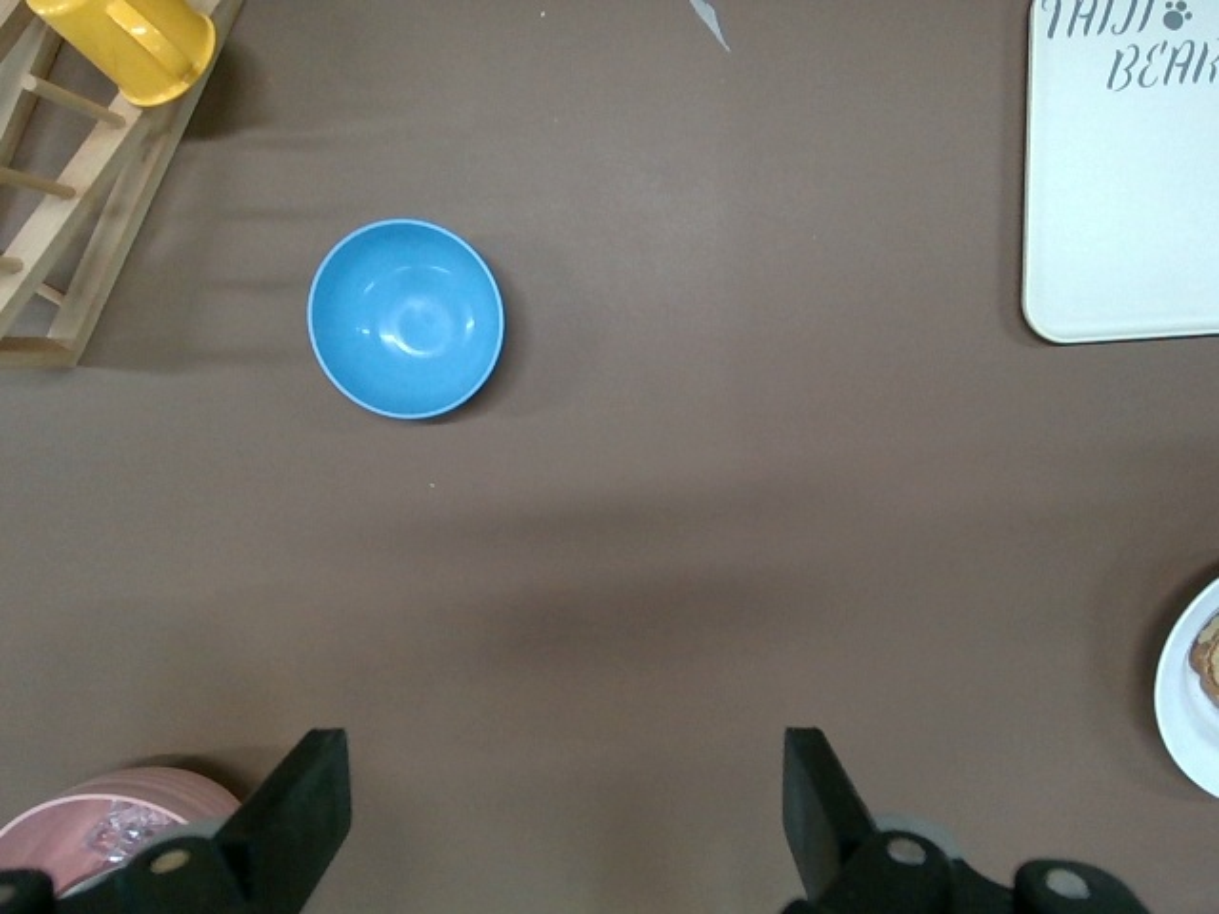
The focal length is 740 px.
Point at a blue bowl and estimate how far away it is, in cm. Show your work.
Location: (404, 299)
Opposite edges: (406, 219), (406, 417)
Size in pixels = 417 - 219 = 198 px
True size ≈ 13.6 cm
Depth = focal length × true size / size in pixels = 740 × 13.6 / 198 = 50.8 cm
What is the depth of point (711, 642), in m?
0.60
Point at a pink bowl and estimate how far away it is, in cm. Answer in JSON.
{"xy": [44, 838], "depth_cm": 57.0}
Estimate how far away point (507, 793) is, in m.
0.62
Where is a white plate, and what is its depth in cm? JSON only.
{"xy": [1187, 715], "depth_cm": 59.7}
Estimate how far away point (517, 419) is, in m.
0.57
